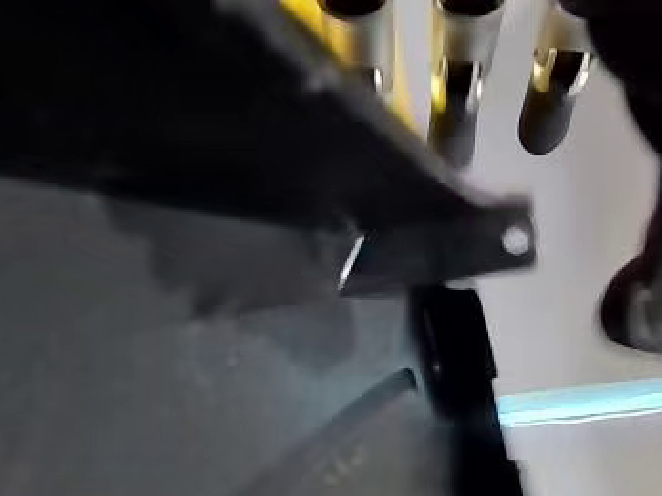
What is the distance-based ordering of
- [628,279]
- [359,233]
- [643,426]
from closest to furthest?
[628,279] < [359,233] < [643,426]

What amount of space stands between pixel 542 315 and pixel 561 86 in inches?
18.69

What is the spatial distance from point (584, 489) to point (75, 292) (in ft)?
2.028

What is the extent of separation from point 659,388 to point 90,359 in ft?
1.980

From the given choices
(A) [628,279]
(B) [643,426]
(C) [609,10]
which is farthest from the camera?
(B) [643,426]

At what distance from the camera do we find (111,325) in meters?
0.074

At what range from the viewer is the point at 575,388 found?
55.4 centimetres

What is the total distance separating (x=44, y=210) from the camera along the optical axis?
7.0cm

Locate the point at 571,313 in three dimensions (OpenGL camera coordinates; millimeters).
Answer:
(247, -67, -557)

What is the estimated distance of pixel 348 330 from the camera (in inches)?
4.84

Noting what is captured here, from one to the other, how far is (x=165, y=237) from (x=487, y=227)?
0.056 metres

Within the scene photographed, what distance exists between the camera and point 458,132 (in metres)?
0.151

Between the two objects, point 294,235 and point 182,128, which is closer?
point 182,128

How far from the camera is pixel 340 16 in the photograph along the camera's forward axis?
0.124 metres

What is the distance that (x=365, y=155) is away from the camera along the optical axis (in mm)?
82

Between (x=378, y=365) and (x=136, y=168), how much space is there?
7.4 centimetres

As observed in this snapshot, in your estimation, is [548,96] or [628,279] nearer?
[628,279]

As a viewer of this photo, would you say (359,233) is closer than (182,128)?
No

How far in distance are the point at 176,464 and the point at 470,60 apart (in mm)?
99

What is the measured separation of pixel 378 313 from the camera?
135 mm

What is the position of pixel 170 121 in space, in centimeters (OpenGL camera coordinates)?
(-1.8, 1.4, -7.2)

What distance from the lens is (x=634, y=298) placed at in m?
0.079

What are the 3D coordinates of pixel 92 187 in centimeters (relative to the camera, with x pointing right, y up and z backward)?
(-2.8, 0.7, -7.8)
